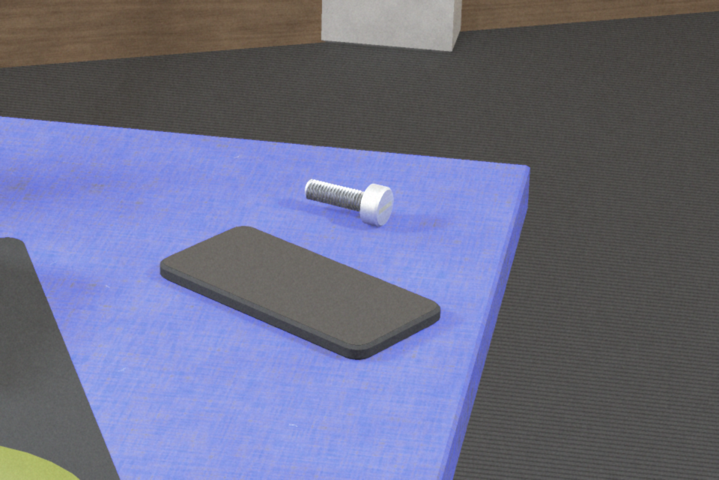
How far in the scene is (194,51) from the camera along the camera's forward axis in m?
4.09

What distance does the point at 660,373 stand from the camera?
317.6 cm

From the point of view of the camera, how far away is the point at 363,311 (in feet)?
4.44

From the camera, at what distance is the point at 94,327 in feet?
4.42

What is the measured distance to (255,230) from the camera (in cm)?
143.7

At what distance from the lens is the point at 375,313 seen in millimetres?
1350

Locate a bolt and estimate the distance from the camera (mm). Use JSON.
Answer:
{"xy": [363, 202], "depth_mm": 1454}

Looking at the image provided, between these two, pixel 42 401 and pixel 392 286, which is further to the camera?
pixel 392 286

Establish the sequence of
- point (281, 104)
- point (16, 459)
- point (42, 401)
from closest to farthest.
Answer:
point (16, 459), point (42, 401), point (281, 104)

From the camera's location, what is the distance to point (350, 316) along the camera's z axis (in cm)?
134.7

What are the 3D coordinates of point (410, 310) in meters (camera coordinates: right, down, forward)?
(0.026, 0.036, 1.355)

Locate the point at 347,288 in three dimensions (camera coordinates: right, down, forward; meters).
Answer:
(-0.006, 0.025, 1.376)

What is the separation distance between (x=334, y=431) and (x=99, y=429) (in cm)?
11.2

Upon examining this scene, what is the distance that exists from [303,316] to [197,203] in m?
0.17

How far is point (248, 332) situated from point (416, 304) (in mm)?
89

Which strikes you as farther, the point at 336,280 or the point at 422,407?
the point at 336,280

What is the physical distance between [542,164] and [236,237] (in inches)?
91.75

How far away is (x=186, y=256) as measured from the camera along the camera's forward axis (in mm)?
1405
